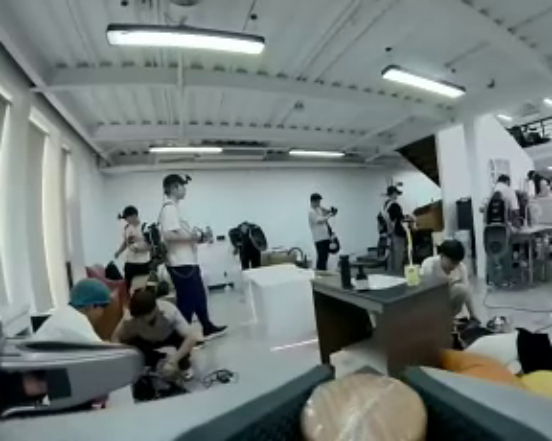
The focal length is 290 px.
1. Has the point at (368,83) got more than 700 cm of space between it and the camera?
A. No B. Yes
A
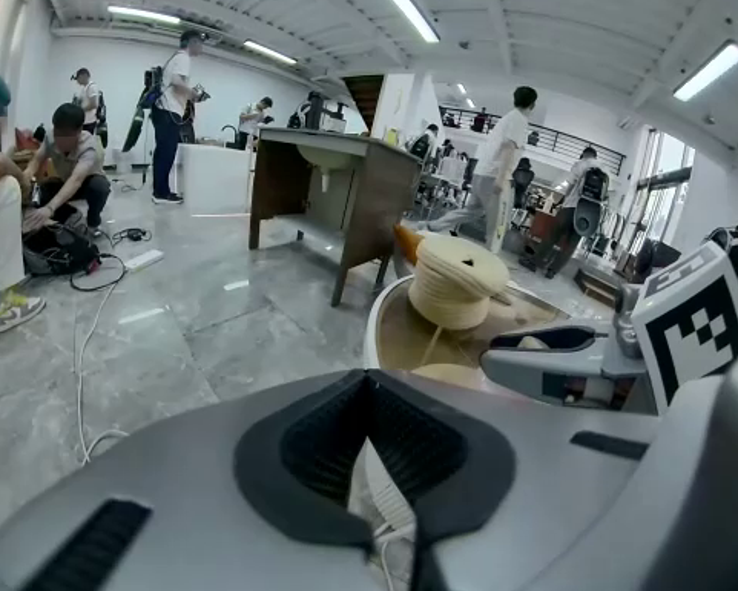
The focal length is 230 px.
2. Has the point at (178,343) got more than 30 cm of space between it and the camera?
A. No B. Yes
B
